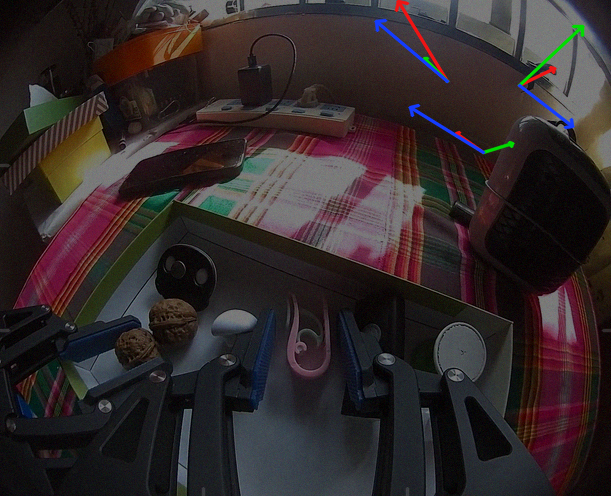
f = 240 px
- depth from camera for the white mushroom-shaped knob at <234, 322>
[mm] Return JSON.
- {"estimate_mm": 110}
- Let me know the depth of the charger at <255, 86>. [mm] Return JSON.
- {"estimate_mm": 276}
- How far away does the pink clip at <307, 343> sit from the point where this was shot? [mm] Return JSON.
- {"estimate_mm": 116}
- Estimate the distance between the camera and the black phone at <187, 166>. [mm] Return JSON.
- {"estimate_mm": 224}
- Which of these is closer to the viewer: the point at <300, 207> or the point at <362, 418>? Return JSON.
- {"estimate": "point at <362, 418>"}
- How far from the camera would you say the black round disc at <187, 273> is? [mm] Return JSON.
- {"estimate_mm": 131}
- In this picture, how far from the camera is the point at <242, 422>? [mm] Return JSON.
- {"estimate_mm": 99}
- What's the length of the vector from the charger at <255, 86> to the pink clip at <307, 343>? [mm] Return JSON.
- {"estimate_mm": 346}
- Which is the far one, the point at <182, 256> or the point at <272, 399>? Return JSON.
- {"estimate": "point at <182, 256>"}
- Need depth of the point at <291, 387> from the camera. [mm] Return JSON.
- {"estimate_mm": 112}
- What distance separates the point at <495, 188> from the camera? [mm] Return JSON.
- {"estimate_mm": 124}
